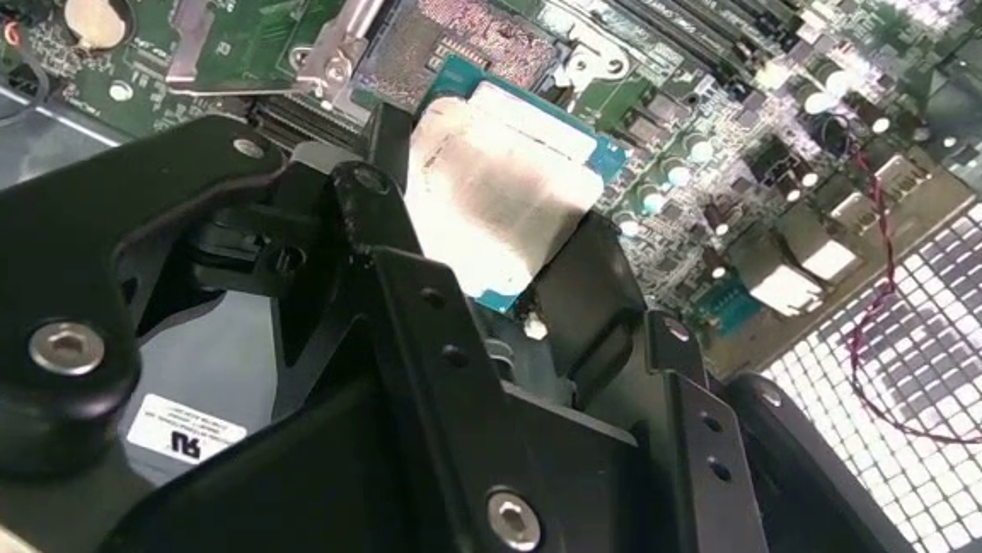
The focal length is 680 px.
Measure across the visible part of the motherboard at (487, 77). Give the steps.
Physical size ≈ 31.6 cm
Edges: (60, 77), (940, 77)
Size in pixels = 940 - 60 = 880 px
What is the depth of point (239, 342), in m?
0.22
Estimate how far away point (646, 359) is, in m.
0.11
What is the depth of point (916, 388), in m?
0.30
